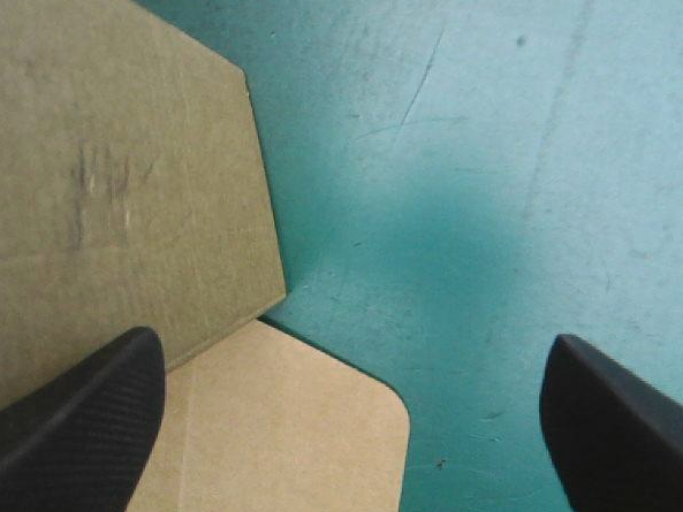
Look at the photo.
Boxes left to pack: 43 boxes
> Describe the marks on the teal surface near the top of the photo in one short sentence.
It has thin dark scratches and small scuffed specks.
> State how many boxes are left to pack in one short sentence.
There are 43 boxes left to pack.
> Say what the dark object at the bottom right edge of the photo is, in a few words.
A black gripper finger
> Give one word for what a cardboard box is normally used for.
Storage
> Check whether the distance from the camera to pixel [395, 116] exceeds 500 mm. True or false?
false
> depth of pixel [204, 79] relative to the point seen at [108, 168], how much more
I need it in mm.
61 mm
